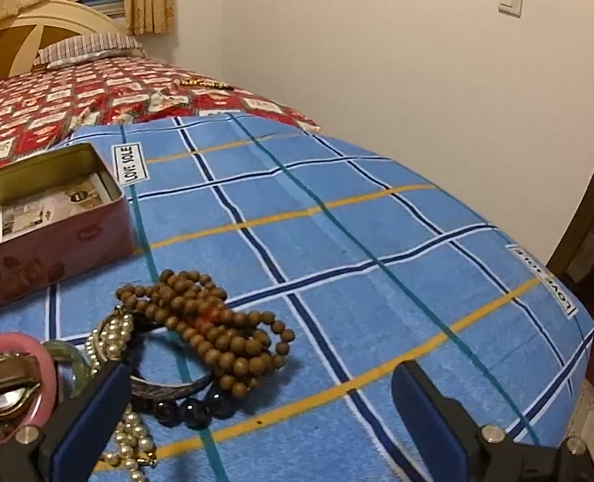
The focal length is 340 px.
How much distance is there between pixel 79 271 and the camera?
20.4 cm

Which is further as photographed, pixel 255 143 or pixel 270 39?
pixel 270 39

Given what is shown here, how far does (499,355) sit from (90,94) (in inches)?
38.22

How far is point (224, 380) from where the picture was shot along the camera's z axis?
0.140 metres

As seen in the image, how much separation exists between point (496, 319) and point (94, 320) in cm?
26.7

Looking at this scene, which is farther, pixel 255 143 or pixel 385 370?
pixel 255 143

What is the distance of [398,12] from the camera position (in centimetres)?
108.5

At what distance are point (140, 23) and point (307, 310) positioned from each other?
2311 millimetres

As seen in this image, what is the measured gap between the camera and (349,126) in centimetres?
151.6

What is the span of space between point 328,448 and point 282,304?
95mm

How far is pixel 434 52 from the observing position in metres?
1.044

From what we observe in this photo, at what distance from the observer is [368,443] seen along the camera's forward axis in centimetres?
13.7

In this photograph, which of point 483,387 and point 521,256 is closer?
point 483,387

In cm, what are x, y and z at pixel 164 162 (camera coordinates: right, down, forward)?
(-14.5, -9.0, 35.1)

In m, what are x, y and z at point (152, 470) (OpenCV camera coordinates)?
(-0.062, 0.101, 0.114)

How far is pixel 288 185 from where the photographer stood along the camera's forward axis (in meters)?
0.327

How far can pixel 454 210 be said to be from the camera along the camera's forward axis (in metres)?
0.318
